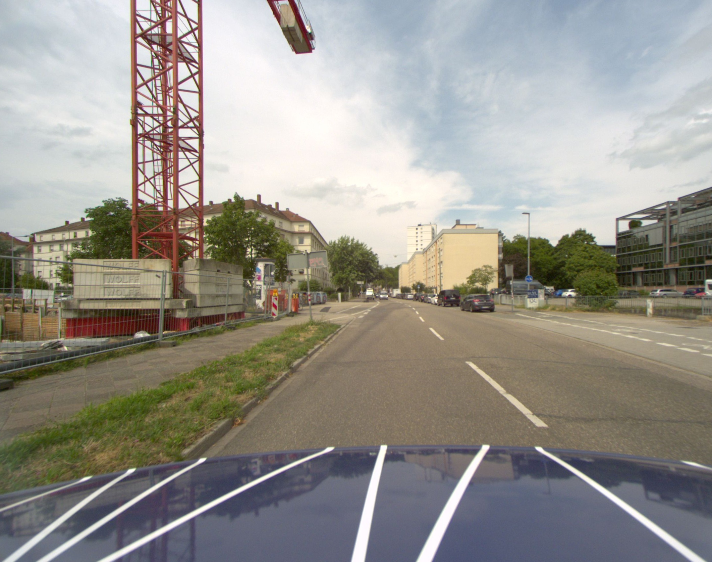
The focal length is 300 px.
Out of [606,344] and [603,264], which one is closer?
[606,344]

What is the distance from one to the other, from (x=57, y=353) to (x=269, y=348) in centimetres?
664

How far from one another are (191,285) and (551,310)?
22.3 m

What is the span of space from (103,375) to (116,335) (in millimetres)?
9750

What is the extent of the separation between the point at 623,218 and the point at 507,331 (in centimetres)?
7274

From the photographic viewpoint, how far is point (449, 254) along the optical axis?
6733 cm

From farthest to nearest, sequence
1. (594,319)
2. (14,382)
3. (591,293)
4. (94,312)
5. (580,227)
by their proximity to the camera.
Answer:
(580,227), (591,293), (594,319), (94,312), (14,382)

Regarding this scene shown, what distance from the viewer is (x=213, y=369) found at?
19.7 ft

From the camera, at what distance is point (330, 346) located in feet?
30.6

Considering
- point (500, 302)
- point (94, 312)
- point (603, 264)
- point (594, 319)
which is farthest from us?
point (603, 264)

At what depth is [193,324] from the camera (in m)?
15.9

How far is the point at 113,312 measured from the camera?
42.5 ft

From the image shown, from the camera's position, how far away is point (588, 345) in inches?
308

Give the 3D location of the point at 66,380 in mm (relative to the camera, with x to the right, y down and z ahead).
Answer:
(-5120, 1796, 5853)

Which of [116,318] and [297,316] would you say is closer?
[116,318]

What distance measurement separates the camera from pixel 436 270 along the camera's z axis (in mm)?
78266

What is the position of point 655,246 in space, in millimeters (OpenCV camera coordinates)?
(54842, -6312, 50183)

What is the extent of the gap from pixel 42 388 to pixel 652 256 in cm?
7616

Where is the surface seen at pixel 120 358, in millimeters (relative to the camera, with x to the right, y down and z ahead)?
(-5197, 1762, 7235)

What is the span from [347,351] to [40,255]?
105 metres

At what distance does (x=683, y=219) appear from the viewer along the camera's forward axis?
148 ft

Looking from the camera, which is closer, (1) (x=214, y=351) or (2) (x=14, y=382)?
(2) (x=14, y=382)

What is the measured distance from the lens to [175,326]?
1402 centimetres
